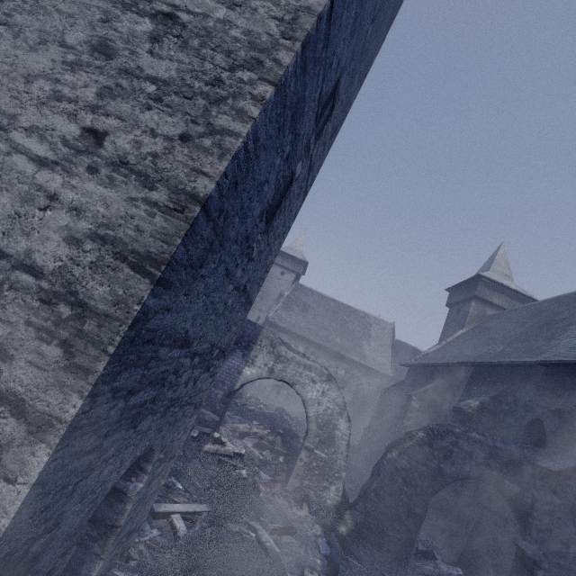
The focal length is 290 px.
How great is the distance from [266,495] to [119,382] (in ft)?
27.0

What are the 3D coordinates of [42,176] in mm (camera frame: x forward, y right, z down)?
(2029, -1728, -783)

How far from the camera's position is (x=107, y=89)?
88.3 inches

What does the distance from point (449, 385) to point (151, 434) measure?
15.5 metres

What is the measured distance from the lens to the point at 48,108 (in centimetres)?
219

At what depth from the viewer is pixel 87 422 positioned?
1.79 m

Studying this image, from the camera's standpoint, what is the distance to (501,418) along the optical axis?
416 inches

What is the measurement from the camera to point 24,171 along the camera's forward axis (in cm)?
204

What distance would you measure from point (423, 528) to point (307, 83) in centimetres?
1338

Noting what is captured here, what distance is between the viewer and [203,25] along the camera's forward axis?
244cm

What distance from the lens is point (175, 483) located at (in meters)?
6.36

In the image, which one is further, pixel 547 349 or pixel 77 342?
pixel 547 349

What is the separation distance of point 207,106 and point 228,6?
1095 millimetres

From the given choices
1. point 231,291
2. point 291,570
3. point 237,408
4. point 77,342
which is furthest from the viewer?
point 237,408

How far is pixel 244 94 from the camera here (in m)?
2.26

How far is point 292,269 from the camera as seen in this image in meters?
33.2

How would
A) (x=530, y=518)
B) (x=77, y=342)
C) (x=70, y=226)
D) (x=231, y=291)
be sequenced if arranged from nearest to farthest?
(x=77, y=342), (x=70, y=226), (x=231, y=291), (x=530, y=518)

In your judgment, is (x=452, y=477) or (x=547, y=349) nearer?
(x=452, y=477)

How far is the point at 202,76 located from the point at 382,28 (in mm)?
5695

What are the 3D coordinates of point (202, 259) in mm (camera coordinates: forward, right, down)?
(2379, -703, -234)

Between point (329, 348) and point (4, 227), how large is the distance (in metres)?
27.4

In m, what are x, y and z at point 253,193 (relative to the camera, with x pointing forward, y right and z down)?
(2.85, -0.34, -0.93)

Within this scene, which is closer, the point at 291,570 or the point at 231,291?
the point at 231,291
